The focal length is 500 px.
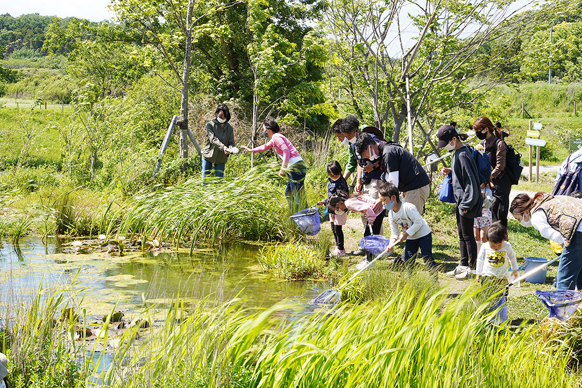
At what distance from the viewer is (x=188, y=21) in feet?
35.2

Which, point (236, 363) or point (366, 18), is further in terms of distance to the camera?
point (366, 18)

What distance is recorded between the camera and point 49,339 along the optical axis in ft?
10.5

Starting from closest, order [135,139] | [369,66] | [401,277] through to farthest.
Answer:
1. [401,277]
2. [369,66]
3. [135,139]

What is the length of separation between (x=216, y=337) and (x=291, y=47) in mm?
11315

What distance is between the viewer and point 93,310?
15.3 feet

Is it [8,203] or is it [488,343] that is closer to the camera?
[488,343]

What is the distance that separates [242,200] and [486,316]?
4861mm

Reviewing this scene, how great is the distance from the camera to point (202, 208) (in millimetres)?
7473

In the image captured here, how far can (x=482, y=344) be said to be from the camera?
9.91 feet

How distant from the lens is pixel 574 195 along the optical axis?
4727 millimetres

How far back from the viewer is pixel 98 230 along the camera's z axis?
7.80 metres

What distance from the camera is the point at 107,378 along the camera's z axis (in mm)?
2867

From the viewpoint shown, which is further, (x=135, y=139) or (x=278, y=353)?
(x=135, y=139)

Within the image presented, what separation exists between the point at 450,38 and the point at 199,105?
38.6ft

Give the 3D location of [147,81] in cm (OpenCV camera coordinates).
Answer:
(-568, -447, 1995)

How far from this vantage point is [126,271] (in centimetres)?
604

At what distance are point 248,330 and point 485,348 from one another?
1396 mm

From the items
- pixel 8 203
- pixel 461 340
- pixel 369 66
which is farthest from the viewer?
pixel 369 66

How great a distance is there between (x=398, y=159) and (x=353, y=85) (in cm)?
484

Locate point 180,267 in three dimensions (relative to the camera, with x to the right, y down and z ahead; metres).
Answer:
(-1.37, 0.91, 6.22)

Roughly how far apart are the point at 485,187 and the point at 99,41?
15.4 meters

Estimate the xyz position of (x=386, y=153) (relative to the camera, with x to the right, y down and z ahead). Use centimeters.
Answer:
(112, -48, 591)
